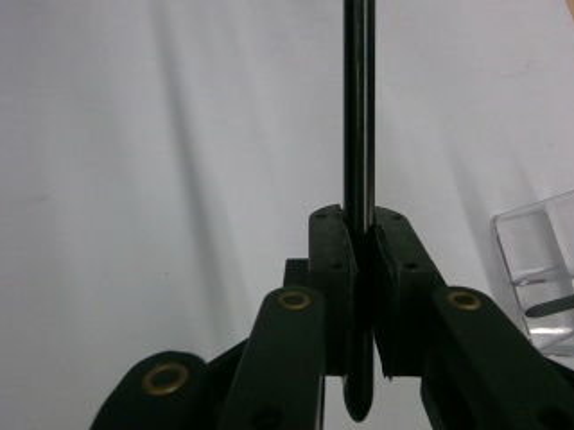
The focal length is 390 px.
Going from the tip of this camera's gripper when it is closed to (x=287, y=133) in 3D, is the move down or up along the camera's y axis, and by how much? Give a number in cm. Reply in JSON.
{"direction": "up", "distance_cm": 4.7}

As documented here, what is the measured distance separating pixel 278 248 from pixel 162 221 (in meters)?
0.05

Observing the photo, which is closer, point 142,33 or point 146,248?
point 146,248

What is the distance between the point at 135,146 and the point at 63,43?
52mm

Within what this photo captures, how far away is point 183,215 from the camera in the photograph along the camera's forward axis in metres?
0.17

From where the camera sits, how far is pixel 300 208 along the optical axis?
18.8 centimetres

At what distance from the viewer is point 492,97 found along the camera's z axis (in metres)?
0.27

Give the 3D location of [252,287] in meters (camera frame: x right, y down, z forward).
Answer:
(-0.015, 0.031, 0.170)

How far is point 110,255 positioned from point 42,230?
2.4 cm

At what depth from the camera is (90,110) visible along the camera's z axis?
166mm

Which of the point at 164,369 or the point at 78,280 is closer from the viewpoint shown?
the point at 164,369

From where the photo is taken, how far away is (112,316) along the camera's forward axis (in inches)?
5.87

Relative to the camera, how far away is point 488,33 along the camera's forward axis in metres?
0.28

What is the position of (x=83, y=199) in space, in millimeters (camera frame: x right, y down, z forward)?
(-78, -6, 156)

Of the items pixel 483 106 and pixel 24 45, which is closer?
pixel 24 45

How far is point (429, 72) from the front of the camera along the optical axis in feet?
0.81

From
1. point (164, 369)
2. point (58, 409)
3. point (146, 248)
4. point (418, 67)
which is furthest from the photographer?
point (418, 67)

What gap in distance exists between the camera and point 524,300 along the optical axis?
0.22 m

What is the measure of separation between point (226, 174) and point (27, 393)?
10.6 cm

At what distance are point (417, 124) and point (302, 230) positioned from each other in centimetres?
10.5

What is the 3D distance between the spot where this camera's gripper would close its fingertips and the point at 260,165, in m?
0.09

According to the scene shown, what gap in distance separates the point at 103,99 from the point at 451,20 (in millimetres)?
239

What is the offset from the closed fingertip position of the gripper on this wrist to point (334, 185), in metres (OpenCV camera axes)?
(0.006, -0.022, 0.087)

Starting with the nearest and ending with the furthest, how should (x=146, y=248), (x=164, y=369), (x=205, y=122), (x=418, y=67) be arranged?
(x=164, y=369) → (x=146, y=248) → (x=205, y=122) → (x=418, y=67)

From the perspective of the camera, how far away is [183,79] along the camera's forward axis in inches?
7.26

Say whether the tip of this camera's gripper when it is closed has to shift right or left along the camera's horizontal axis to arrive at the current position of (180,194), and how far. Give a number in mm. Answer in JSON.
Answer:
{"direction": "left", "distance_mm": 63}

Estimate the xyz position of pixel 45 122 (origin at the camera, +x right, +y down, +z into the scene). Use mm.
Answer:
(-93, -36, 159)
